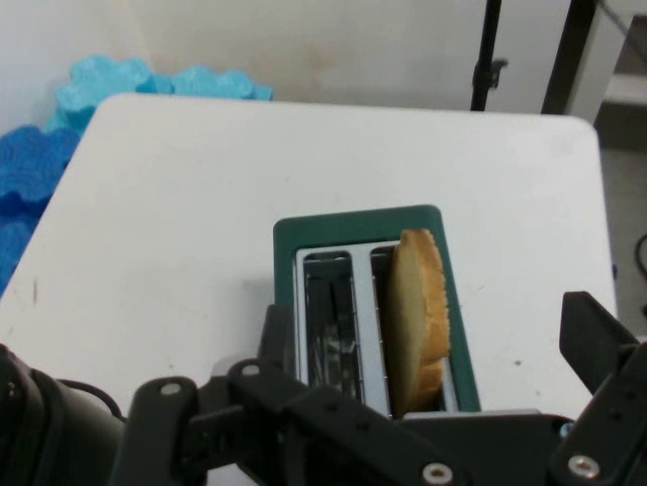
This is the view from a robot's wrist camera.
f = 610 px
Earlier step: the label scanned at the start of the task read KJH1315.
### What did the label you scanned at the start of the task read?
The label read KJH1315.

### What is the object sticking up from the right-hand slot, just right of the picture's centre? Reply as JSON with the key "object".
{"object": "slice of bread"}

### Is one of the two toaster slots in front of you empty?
Yes, the left slot is empty.

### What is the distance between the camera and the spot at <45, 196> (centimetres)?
73.0

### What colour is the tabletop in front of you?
White

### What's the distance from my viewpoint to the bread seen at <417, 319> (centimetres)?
36.7

